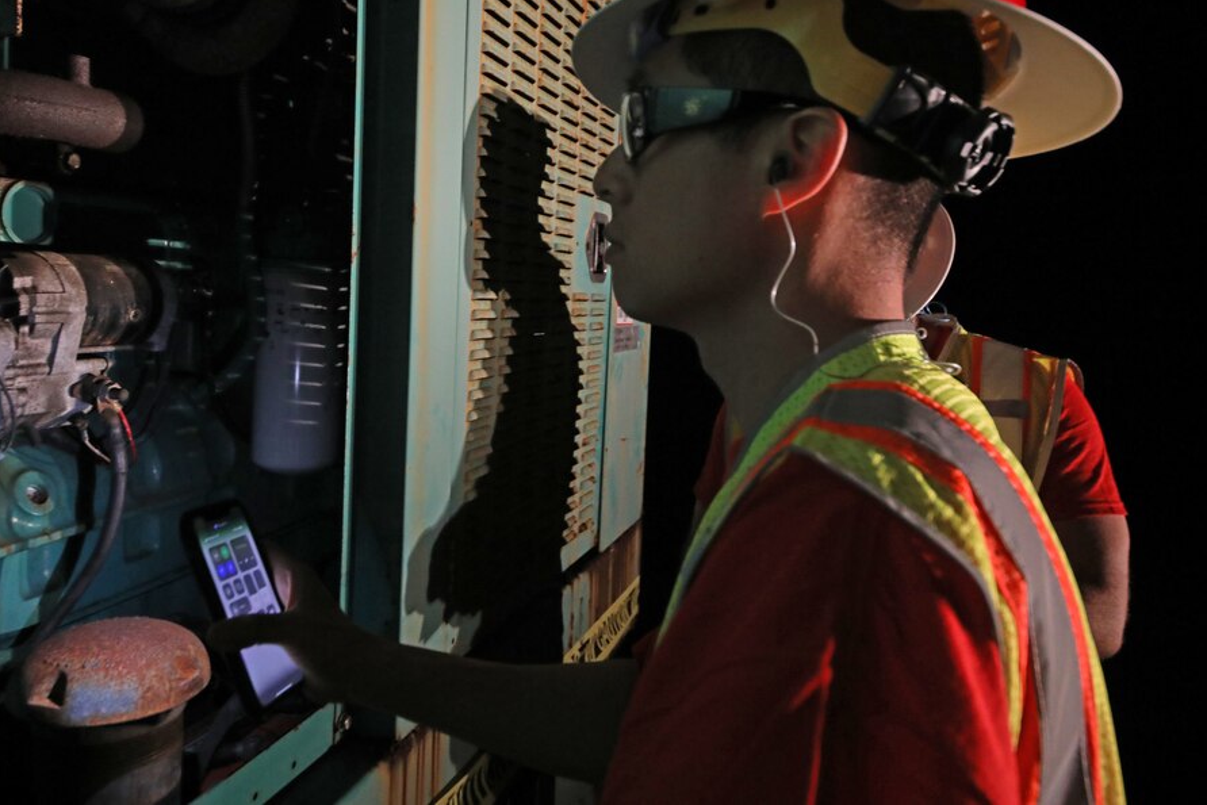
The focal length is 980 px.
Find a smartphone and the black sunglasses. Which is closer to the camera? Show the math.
Smartphone: at (240, 594), depth ≈ 69.7 cm
Black sunglasses: at (688, 111), depth ≈ 57.3 cm
Compare the depths: 57.3 < 69.7
Closer to the camera: black sunglasses
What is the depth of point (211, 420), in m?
1.010
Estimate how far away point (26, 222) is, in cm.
83.0
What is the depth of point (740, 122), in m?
0.560
